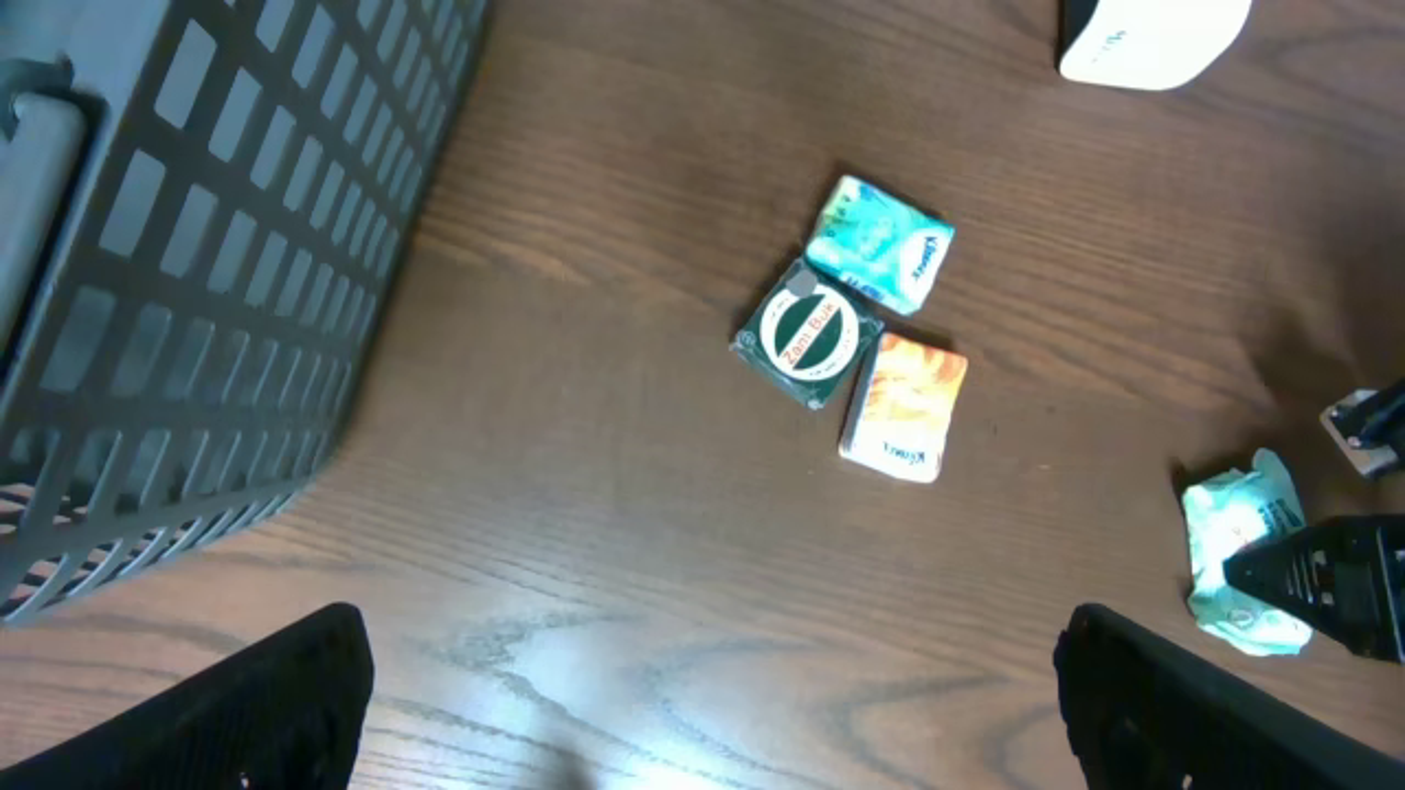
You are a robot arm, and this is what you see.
> If this photo were rotated 90 degrees counterclockwise, would the pale mint soft plastic packet @ [1241, 505] end up nearer the bottom or top?
Top
> Of two statements, 'the pale mint soft plastic packet @ [1241, 505] is left of the centre' and 'the pale mint soft plastic packet @ [1241, 505] is right of the centre', which is true, the first or the second?
The second
